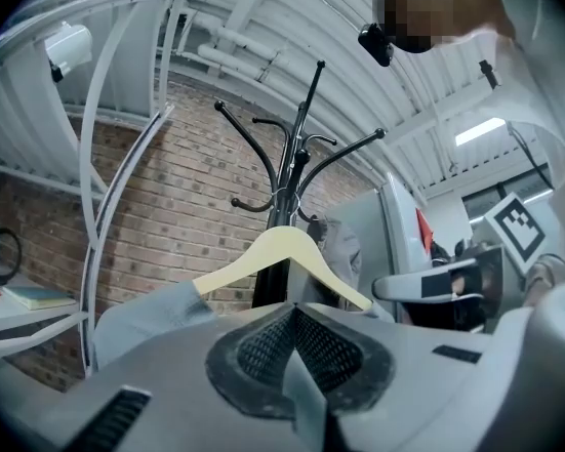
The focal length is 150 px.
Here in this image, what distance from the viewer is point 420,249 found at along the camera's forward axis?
395 mm

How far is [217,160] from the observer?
79.1 centimetres

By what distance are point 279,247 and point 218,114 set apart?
3.637 feet

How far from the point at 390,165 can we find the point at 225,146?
1878 millimetres

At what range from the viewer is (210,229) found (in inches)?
26.95

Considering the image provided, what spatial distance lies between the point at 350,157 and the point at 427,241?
143.3 cm

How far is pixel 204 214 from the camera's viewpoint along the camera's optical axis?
0.69m

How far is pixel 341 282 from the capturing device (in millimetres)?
226

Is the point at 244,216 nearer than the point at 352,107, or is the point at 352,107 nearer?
the point at 244,216

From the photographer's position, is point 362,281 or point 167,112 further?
point 167,112

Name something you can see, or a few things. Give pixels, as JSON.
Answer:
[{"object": "hanger", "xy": [280, 253]}]

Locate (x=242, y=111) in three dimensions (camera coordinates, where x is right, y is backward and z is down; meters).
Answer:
(-0.307, -0.986, -0.855)

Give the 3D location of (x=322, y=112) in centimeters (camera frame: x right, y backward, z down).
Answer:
(31.6, -107.3, -93.6)

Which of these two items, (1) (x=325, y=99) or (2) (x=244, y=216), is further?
(1) (x=325, y=99)

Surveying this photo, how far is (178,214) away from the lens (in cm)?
62.2

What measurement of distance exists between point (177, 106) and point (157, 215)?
72.8 centimetres

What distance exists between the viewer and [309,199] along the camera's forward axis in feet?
3.62

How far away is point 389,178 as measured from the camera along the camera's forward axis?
1.317ft
